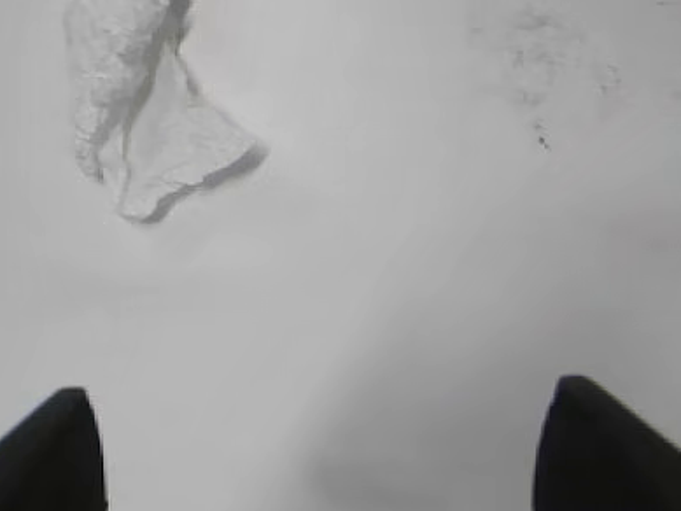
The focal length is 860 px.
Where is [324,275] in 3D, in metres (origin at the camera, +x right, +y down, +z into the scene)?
(-0.006, 0.008, 0.333)

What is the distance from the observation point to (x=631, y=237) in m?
0.33

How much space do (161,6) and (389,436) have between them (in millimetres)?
182

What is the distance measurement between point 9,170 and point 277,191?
0.340 ft

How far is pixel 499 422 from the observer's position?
337 mm

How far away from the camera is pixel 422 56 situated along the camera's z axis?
32.3 cm

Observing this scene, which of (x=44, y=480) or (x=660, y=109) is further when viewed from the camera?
(x=660, y=109)

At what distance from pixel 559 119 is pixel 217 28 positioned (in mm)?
132

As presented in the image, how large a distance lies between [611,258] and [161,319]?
0.17m

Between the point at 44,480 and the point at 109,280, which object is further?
the point at 109,280

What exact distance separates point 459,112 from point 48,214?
163 mm

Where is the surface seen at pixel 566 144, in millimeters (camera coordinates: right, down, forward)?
(85, -42, 325)

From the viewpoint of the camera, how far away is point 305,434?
1.115 feet

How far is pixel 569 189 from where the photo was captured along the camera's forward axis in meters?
0.33

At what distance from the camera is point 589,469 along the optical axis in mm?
101

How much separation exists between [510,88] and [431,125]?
0.105 ft

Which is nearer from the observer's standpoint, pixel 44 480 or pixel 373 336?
pixel 44 480

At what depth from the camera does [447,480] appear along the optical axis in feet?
1.12

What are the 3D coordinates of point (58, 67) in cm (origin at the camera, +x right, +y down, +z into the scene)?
(-10.7, -7.1, 32.7)

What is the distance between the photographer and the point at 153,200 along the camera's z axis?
0.32 meters

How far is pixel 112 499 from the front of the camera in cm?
34.5
